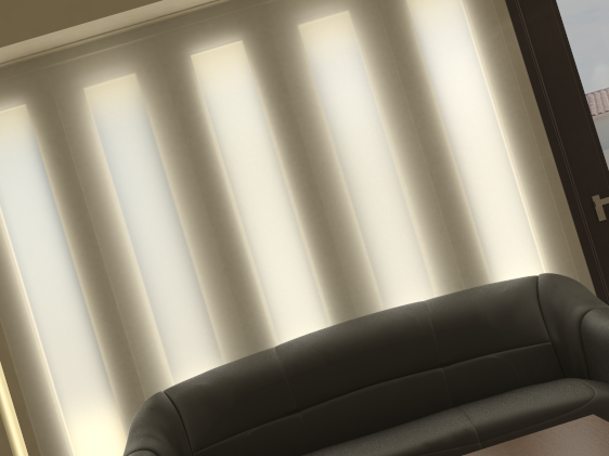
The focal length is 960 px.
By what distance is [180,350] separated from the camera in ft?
15.4

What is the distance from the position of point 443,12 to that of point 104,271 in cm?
210

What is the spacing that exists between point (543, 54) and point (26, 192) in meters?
2.65

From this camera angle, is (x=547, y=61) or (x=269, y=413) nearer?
(x=269, y=413)

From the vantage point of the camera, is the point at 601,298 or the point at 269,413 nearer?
the point at 269,413

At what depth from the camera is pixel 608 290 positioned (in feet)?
15.6

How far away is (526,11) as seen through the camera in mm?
4813

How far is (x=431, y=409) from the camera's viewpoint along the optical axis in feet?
13.9

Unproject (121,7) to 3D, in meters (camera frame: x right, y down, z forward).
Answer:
(-0.84, -1.02, 4.49)

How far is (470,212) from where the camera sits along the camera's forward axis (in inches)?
186

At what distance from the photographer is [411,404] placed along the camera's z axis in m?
4.24

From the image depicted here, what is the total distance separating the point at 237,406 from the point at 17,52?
198 centimetres

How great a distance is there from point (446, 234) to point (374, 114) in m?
0.69

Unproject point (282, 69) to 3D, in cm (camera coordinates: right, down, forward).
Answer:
(-11, -78, 476)

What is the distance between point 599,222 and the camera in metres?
4.77

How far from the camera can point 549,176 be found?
4.74m

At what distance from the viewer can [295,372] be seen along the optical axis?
4.30 metres

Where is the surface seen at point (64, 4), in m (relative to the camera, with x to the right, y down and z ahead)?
(-1.10, -1.03, 4.49)

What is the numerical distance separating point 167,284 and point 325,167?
37.9 inches

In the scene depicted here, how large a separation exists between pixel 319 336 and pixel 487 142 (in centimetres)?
129

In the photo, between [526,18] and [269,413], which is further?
[526,18]
